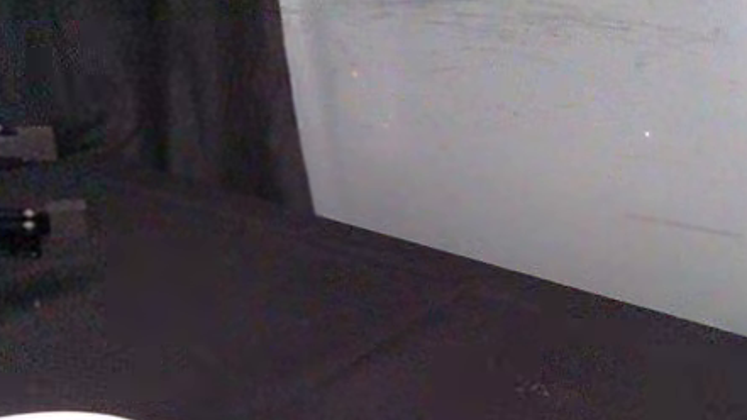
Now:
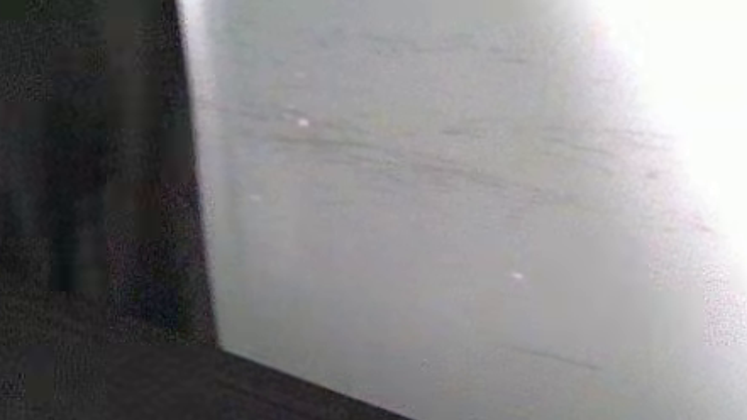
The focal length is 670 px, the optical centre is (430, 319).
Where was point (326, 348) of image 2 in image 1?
[431, 233]
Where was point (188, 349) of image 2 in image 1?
[291, 216]
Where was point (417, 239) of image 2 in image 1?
[530, 102]
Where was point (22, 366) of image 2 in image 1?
[126, 234]
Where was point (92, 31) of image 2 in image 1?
out of view
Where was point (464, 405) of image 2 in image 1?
[583, 288]
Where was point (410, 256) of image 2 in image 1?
[522, 123]
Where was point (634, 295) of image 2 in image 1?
out of view
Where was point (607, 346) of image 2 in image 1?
out of view
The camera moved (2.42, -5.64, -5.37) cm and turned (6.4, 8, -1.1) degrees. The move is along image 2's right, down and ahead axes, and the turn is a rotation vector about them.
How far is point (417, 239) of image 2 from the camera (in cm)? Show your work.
In image 1: (530, 102)
Lens distortion: small
With the camera's turn undone = (530, 102) rotated by (-6.4, -8, 1.1) degrees = (437, 185)
Shift in y = 185 - 239 = -54 px
Pixels from centre = 185 - 319 = -134 px
Depth = (focal length * move down - pixels from centre * move ahead) / shift = (670 * (-5.64) - (-134) * (-5.37)) / (-54) = (-3778.8 - 719.58) / (-54) = -4498.38 / (-54) = 83.3 cm
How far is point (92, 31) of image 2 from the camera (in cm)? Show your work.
In image 1: out of view, so can't triangulate
Depth by eye ~ 80.2 cm
